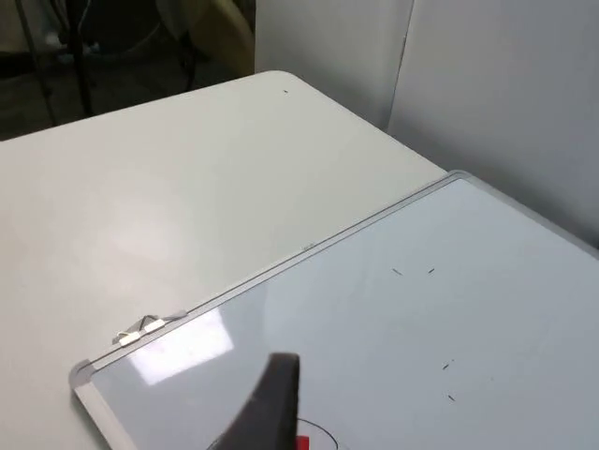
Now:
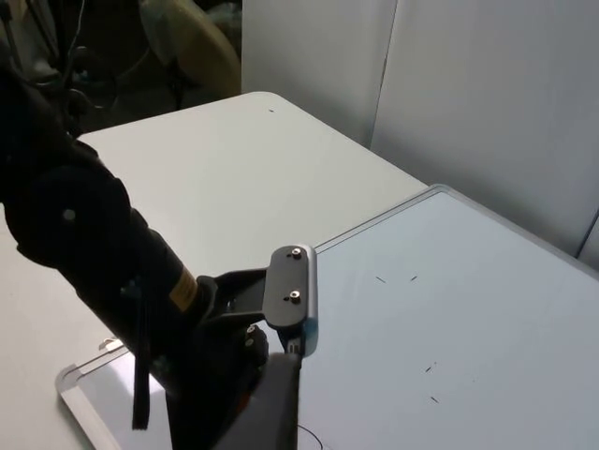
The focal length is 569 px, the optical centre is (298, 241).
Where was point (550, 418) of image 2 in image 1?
[569, 419]
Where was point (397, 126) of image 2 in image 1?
[415, 108]
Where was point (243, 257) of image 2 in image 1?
[257, 248]
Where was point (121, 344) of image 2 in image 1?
[135, 338]
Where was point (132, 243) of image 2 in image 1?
moved
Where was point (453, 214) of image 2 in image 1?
[472, 202]
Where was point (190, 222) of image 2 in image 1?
[203, 211]
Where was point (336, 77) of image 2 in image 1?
[352, 57]
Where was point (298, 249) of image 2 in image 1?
moved
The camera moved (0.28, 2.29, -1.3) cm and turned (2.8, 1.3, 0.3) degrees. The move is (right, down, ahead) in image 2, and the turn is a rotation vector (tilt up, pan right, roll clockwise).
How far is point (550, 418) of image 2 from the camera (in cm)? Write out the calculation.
In image 1: (569, 419)
Lens distortion: small
Without the rotation = (569, 419) rotated by (-2.8, -1.3, -0.3) degrees = (559, 447)
Parallax in y = 447 - 418 = 29 px
Pixels from centre = 447 - 241 = 206 px
Depth = (focal length * move down - pixels from centre * move ahead) / parallax = (569 * 2.29 - 206 * (-1.3)) / 29 = (1303.01 - (-267.8)) / 29 = 1570.81 / 29 = 54.2 cm
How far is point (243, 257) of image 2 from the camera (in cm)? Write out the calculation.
In image 1: (257, 248)
Lens distortion: small
Without the rotation = (257, 248) rotated by (-2.8, -1.3, -0.3) degrees = (244, 276)
Parallax in y = 276 - 257 = 19 px
Pixels from centre = 276 - 241 = 35 px
Depth = (focal length * move down - pixels from centre * move ahead) / parallax = (569 * 2.29 - 35 * (-1.3)) / 19 = (1303.01 - (-45.5)) / 19 = 1348.51 / 19 = 71.0 cm
